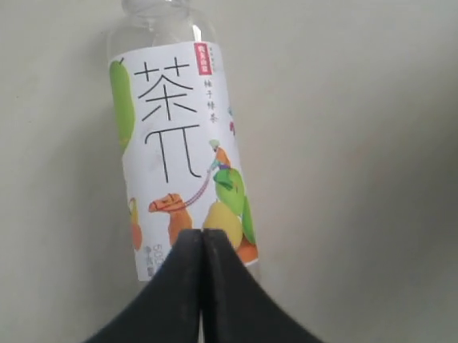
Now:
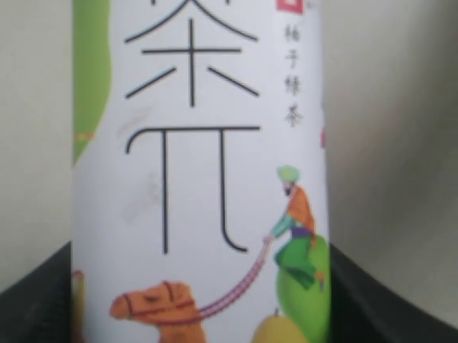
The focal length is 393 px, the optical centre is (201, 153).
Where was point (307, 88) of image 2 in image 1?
moved
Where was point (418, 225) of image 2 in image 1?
out of view
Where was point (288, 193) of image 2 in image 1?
moved
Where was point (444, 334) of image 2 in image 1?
on the gripper
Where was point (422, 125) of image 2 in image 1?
out of view
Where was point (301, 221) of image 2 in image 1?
moved
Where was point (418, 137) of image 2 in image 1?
out of view
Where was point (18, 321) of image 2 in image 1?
on the gripper
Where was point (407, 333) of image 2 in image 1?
on the gripper
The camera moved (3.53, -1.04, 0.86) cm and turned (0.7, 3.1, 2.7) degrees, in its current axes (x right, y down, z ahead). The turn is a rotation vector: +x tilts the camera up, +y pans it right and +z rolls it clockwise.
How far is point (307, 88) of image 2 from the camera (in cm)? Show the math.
Same point in image 1: it moved, so can't triangulate
Depth by eye ≈ 8.6 cm
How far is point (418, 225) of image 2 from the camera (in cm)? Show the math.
Same point in image 1: out of view, so can't triangulate
Depth by eye ≈ 24.0 cm
